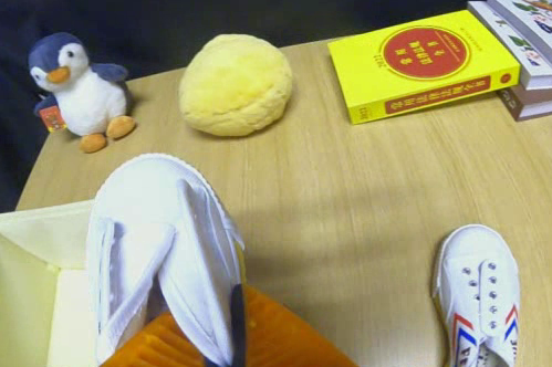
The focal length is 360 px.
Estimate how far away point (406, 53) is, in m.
0.473
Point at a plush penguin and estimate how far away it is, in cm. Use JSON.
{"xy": [80, 91], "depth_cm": 54.0}
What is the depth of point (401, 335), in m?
0.275
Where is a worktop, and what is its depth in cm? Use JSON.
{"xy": [389, 192], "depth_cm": 39.1}
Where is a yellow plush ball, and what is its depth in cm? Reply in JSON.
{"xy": [236, 84], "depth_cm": 45.4}
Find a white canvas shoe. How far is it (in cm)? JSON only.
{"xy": [163, 259], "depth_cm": 12.5}
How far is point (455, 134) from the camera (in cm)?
41.4
